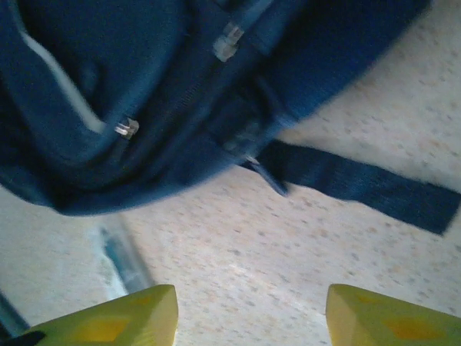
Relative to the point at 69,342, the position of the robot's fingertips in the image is higher.
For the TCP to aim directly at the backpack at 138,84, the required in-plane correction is 6 cm left and 5 cm up.
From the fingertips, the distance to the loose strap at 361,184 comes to 11 cm.
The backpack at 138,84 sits 17 cm from the camera.
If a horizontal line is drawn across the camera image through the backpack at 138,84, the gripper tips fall below it.
